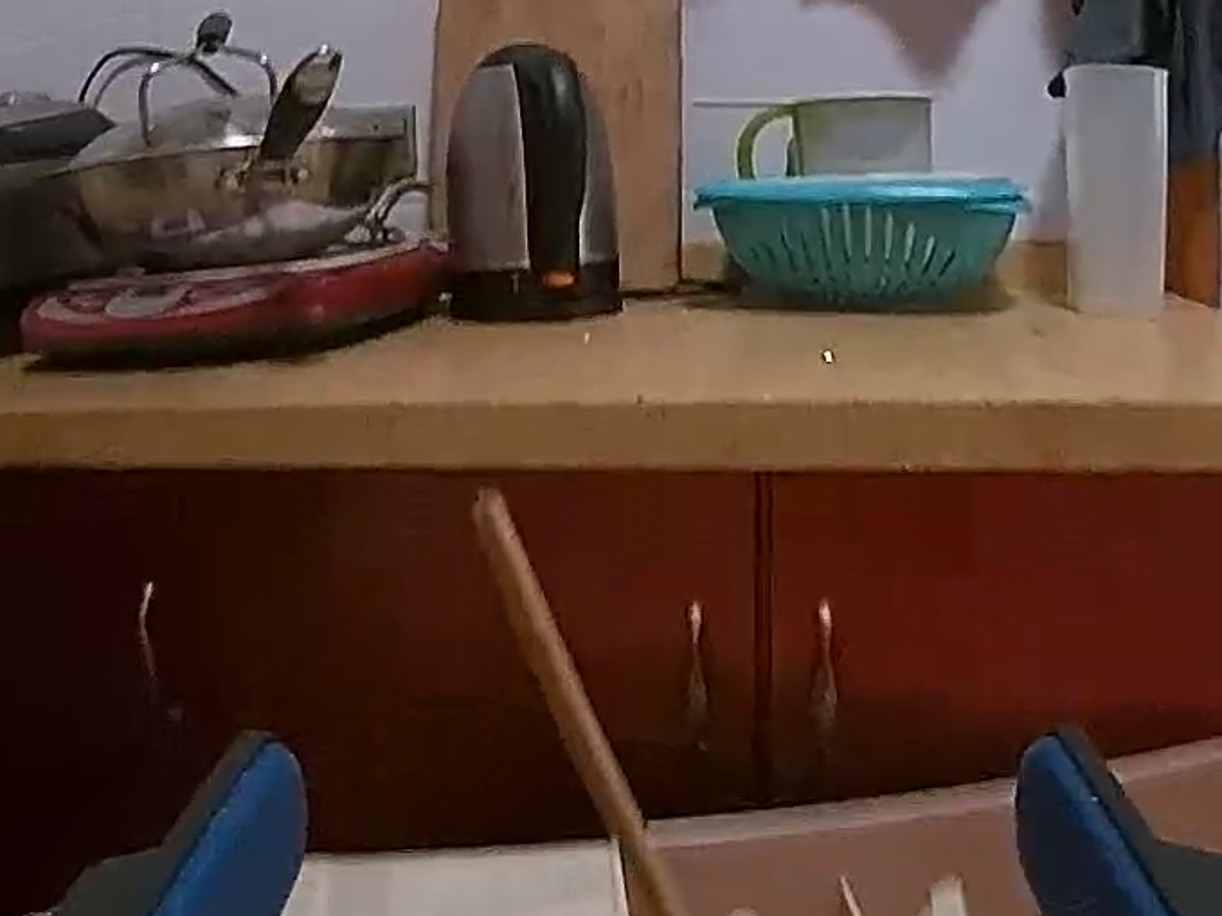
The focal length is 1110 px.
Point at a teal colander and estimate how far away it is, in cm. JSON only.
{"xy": [799, 238], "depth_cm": 86.3}
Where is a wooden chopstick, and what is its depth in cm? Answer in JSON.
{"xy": [549, 661], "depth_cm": 26.3}
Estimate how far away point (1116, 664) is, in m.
0.599
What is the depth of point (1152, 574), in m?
0.581
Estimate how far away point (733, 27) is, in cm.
105.9
